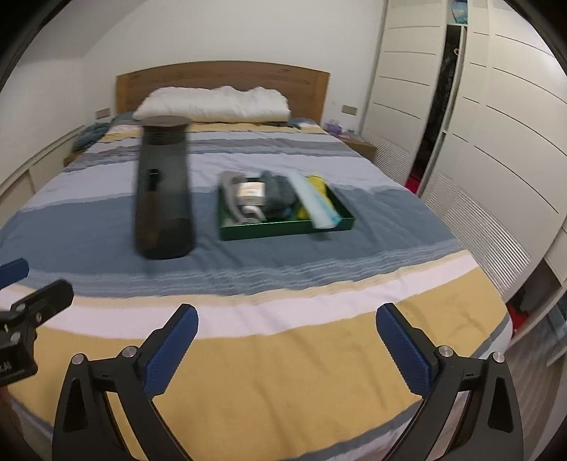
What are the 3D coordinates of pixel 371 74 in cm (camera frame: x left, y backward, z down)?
(-82.1, -157.1, -164.1)

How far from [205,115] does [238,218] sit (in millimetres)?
1116

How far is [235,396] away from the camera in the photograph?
22.1 cm

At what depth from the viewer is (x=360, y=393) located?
9.47 inches

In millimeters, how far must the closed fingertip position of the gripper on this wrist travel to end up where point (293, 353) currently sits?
191

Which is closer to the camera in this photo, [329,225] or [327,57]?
[329,225]

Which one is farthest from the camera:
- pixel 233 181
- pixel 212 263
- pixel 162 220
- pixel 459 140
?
pixel 459 140

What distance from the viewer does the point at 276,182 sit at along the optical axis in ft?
1.83

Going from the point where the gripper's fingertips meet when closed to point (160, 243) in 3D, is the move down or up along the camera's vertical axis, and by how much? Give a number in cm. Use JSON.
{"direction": "up", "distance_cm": 3.4}

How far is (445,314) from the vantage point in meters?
0.36

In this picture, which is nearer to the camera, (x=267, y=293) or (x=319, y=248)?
(x=267, y=293)

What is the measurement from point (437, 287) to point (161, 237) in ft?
1.93

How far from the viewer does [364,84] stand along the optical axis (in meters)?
1.64

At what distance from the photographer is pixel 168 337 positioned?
76 millimetres

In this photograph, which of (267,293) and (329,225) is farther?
(329,225)

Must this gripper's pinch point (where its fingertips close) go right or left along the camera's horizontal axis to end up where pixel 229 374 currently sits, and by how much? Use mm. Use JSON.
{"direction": "left", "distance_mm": 76}

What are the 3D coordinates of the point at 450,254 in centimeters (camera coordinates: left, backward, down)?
(-48.2, -52.1, 3.6)

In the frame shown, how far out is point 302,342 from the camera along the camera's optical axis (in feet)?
0.97

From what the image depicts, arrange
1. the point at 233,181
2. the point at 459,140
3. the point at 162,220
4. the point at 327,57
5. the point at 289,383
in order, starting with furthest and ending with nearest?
the point at 327,57 → the point at 459,140 → the point at 233,181 → the point at 162,220 → the point at 289,383

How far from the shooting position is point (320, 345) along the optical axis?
0.967ft

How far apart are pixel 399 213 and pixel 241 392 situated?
63.5 cm

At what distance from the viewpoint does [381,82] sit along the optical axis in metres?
1.51

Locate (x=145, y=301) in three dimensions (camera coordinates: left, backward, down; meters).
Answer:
(0.228, -0.293, 0.095)

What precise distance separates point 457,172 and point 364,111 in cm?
115.1

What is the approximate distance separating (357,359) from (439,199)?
154.6 cm

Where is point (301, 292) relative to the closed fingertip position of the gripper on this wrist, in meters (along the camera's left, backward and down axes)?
(-0.022, -0.235, 0.046)

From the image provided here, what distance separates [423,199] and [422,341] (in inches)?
69.81
